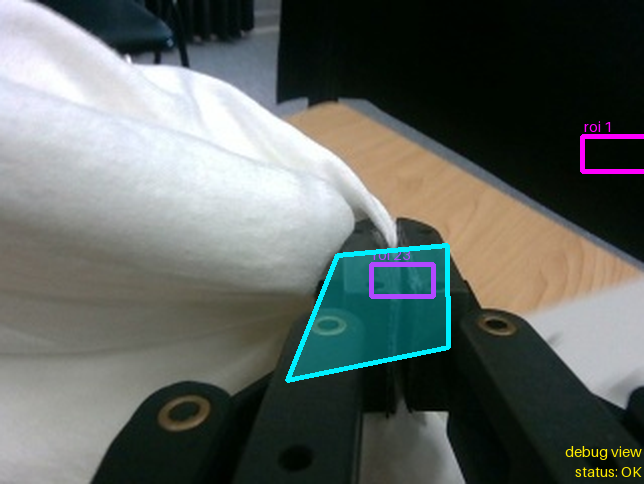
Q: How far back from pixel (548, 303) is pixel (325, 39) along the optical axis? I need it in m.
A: roughly 1.00 m
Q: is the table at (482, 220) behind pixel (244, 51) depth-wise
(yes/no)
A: no
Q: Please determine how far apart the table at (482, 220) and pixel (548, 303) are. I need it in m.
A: roughly 0.11 m
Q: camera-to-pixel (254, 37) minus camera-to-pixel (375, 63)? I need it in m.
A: roughly 0.93 m
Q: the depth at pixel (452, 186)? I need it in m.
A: roughly 0.48 m
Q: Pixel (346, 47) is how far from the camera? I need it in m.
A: roughly 1.48 m
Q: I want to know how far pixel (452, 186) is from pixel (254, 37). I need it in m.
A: roughly 2.29 m
